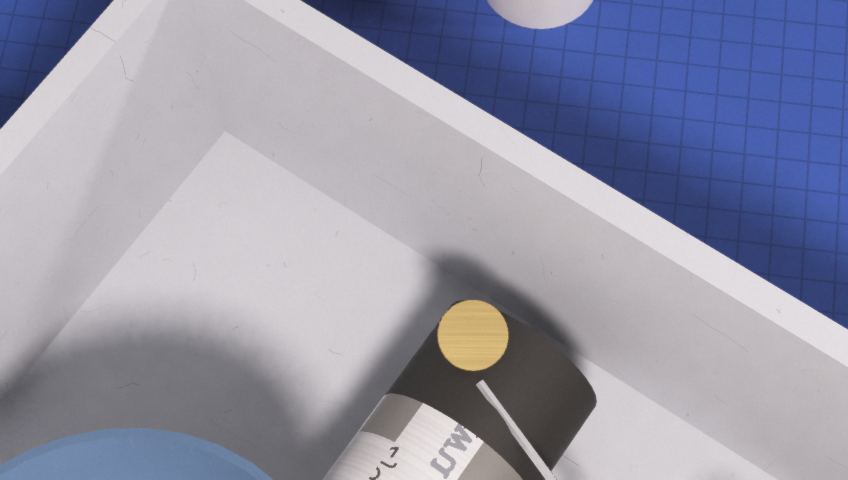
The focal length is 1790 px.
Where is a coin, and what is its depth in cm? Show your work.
Position in the image: (472, 335)
Opposite edges: (448, 310), (497, 360)
Apparent span = √((497 - 448)² + (360 - 310)²) = 70 px
Real span ≈ 2.2 cm
Distance from the camera = focal length × real span / apparent span = 1790 × 2.2 / 70 = 56.3 cm
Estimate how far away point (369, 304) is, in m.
0.649
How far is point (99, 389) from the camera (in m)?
0.637
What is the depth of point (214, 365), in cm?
64.1
